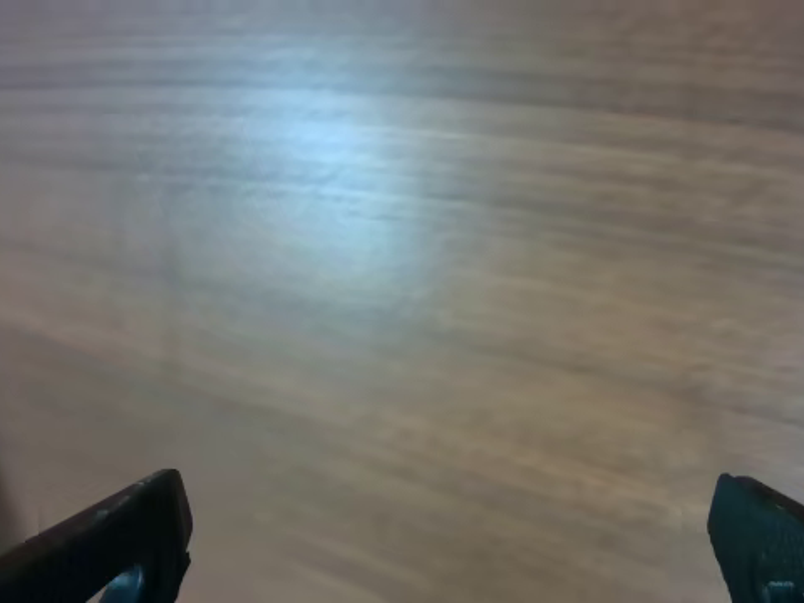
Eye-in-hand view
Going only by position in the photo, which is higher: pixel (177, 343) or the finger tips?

Pixel (177, 343) is higher in the photo.

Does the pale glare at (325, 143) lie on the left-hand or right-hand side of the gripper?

Left, as far as I can tell.

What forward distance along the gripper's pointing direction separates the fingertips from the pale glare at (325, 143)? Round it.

Still 18 cm.

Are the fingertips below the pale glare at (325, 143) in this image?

Yes.

